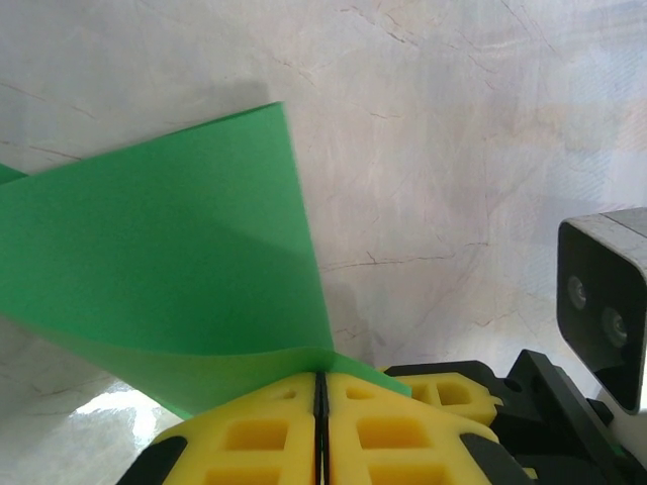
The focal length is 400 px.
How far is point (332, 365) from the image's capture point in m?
0.09

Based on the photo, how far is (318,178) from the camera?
0.12 metres

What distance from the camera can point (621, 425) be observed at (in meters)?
0.12

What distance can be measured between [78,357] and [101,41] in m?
0.07

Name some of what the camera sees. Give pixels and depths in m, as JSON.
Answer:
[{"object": "paper", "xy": [163, 263], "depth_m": 0.090}]

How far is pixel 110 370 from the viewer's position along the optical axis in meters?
0.09

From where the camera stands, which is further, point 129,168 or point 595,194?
point 595,194

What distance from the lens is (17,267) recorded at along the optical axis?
7.2 cm

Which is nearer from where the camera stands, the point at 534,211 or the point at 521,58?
the point at 521,58

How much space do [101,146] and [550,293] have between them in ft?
1.10

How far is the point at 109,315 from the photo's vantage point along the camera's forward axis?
85 mm

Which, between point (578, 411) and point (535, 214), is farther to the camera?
point (535, 214)

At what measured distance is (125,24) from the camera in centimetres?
8.1

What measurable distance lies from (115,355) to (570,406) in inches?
5.32

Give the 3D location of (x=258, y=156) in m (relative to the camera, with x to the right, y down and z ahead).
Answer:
(-0.015, -0.023, 0.103)

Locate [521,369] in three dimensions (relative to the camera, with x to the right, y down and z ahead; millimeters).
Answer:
(77, 47, 149)

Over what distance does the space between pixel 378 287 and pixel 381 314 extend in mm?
13

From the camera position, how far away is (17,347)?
3.10 inches
